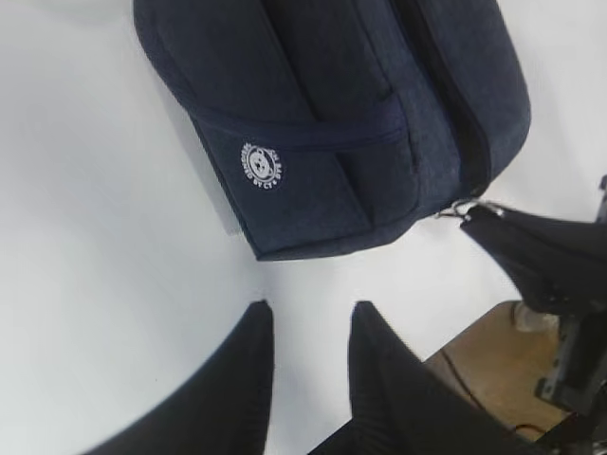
How far left or right should I steer the arm to line up with the bag @ (348, 118) in cm?

Right 1.8 cm

Camera view: the zipper @ (470, 139) left or right of the gripper?
Options: right | left

right

gripper pushed 7 cm where it points... still short of the zipper @ (470, 139)?
Options: Yes | No

Yes

Can you tell how far the bag @ (348, 118) is from the camera?
Options: 21.8 cm | 42.3 cm | 11.3 cm | 5.8 cm

21.8 cm

